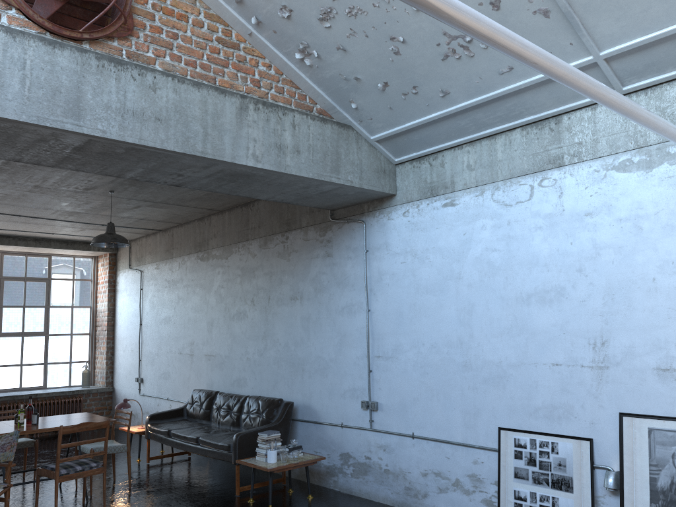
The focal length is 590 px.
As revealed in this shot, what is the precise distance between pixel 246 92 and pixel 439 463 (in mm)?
4140

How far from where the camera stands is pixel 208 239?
9.82 m

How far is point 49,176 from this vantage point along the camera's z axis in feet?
23.9

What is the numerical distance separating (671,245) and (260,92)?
3.81 m

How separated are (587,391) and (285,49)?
13.4ft

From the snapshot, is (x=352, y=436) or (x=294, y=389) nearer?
(x=352, y=436)

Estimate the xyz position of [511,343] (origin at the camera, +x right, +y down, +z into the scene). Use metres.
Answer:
(1.61, 0.84, 5.43)

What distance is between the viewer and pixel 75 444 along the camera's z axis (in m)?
6.29

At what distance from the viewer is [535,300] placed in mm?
5269

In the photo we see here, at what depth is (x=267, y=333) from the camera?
8.37m

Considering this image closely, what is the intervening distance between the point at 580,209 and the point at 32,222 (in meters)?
9.02

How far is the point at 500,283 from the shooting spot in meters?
5.55

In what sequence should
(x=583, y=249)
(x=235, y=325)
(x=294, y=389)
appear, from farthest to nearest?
1. (x=235, y=325)
2. (x=294, y=389)
3. (x=583, y=249)

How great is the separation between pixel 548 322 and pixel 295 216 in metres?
3.94

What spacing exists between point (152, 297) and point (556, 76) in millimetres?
9885

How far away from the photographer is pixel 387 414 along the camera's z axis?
21.4 feet

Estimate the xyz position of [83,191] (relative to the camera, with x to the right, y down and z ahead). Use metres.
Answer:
(-3.52, -0.85, 8.09)

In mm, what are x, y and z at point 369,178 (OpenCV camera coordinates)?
(341, -816, 6373)

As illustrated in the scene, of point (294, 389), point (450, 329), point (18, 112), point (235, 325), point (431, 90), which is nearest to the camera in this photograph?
point (18, 112)

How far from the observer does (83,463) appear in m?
6.48

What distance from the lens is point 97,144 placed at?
15.3 feet

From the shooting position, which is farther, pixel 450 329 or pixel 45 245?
pixel 45 245
